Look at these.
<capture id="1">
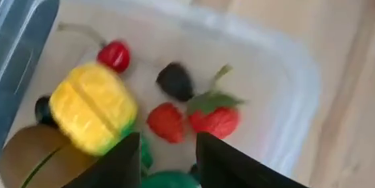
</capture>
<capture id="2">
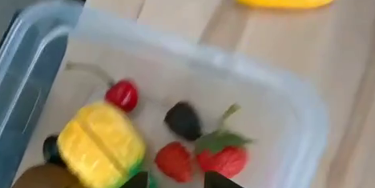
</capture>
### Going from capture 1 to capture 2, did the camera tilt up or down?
up

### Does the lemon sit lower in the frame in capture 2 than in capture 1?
yes

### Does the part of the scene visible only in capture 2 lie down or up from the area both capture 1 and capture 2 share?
up

